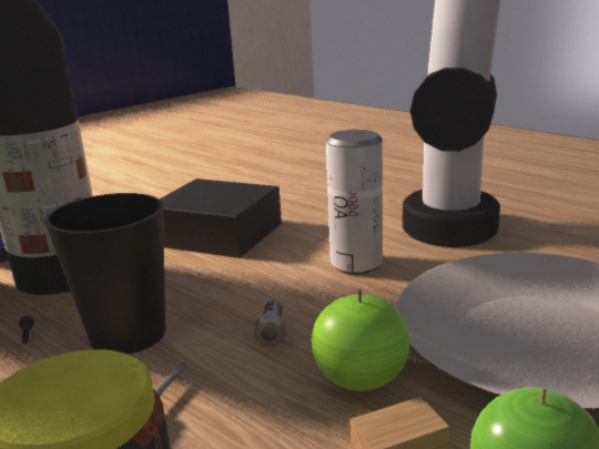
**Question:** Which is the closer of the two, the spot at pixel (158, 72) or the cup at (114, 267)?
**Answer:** Between the spot at pixel (158, 72) and the cup at (114, 267), the one closer to the camera is the cup at (114, 267).

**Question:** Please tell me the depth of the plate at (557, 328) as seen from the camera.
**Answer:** The plate at (557, 328) is at a depth of 20.3 inches.

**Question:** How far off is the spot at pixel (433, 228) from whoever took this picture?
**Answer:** From the look of it, the spot at pixel (433, 228) is 26.9 inches from the camera.

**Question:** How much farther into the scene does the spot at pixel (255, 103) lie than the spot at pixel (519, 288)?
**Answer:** Behind the spot at pixel (519, 288), at a greater camera distance, sits the spot at pixel (255, 103), by 34.7 inches.

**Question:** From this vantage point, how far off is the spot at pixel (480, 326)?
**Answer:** The depth of the spot at pixel (480, 326) is 20.7 inches.

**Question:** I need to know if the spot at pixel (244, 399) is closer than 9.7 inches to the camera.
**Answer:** No

